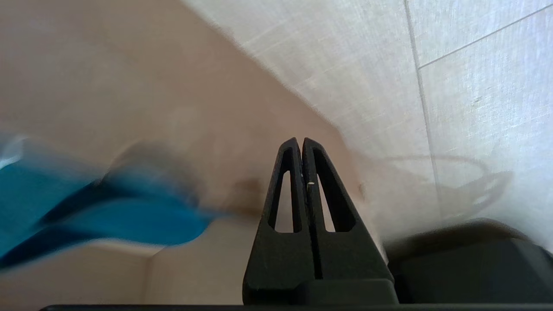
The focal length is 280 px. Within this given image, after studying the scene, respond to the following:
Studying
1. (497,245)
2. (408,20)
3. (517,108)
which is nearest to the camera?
(408,20)

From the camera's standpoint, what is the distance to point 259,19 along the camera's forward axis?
6.91 inches

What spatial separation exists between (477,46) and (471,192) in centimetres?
24.1

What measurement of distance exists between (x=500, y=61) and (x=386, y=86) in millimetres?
95

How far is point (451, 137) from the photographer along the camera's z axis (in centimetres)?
28.7

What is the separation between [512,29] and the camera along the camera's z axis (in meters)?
0.20

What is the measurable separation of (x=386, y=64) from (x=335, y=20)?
5.7 cm

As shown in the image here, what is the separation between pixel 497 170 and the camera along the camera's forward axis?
1.130 feet

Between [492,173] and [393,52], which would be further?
[492,173]

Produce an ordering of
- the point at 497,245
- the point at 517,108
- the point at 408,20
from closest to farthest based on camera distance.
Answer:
the point at 408,20 → the point at 517,108 → the point at 497,245

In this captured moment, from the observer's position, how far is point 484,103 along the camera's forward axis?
256mm

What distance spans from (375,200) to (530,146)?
183 millimetres

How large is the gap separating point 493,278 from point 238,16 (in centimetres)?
47.1

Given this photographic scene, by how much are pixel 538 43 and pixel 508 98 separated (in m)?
0.05

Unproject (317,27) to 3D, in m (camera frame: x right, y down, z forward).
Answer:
(0.027, -0.086, 0.184)

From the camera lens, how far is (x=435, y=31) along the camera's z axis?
0.20m

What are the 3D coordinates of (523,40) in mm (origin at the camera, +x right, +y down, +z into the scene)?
(190, -89, 212)

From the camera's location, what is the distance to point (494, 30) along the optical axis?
20.2 cm

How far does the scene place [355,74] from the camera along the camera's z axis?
21.5cm

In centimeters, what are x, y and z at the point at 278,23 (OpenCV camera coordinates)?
(0.1, -8.6, 17.9)

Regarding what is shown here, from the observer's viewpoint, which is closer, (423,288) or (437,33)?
(437,33)

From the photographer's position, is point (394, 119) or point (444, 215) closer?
point (394, 119)

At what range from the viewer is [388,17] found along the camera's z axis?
0.18 meters
